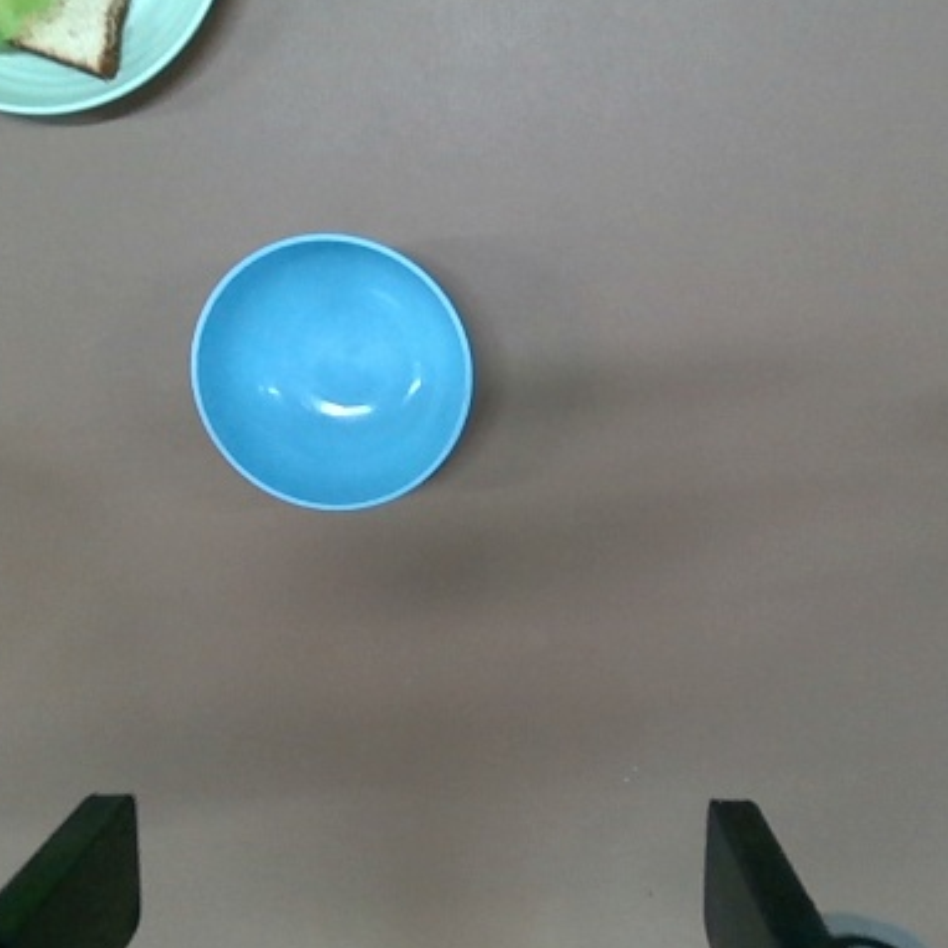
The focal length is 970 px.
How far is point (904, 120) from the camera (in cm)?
47.1
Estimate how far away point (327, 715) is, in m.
0.569
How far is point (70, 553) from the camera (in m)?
0.545
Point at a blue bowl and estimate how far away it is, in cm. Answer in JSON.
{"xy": [334, 369], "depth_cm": 49.9}
